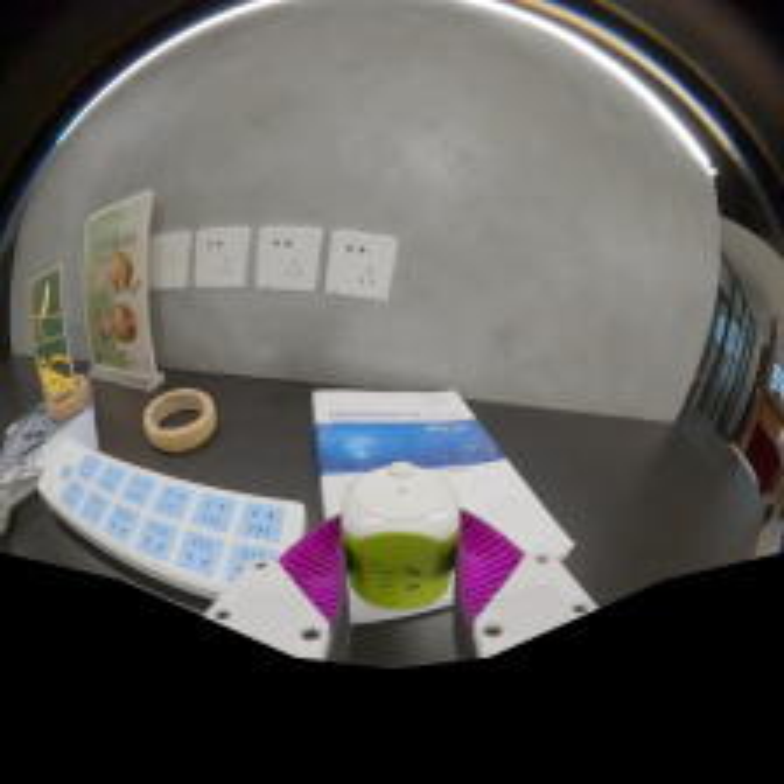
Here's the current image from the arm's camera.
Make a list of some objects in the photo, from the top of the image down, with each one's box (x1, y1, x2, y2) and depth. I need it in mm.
- white wall socket: [196, 228, 248, 287]; 349 mm
- white wall socket: [256, 228, 322, 290]; 366 mm
- white wall socket: [326, 231, 399, 301]; 381 mm
- white wall socket: [150, 231, 192, 290]; 330 mm
- beige tape roll: [144, 388, 217, 452]; 287 mm
- blue and white book: [315, 392, 574, 623]; 345 mm

